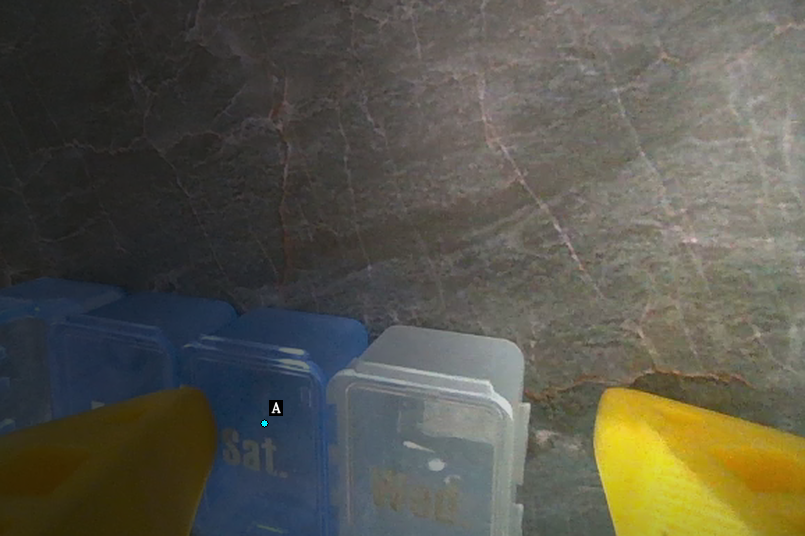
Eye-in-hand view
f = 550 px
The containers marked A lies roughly 0.023 meters from the fingertips.
